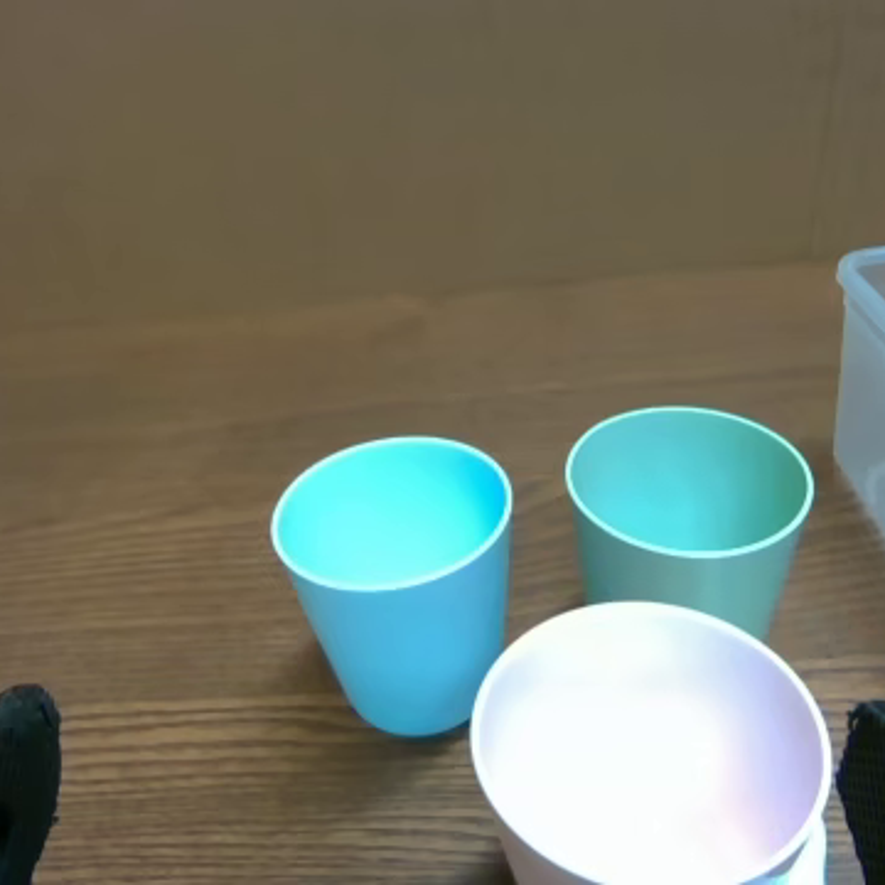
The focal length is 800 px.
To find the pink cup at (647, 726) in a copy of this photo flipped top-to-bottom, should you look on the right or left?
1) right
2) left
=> 1
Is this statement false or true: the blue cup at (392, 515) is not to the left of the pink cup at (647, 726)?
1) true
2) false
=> 2
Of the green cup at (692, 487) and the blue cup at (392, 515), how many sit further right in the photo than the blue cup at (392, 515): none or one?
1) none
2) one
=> 2
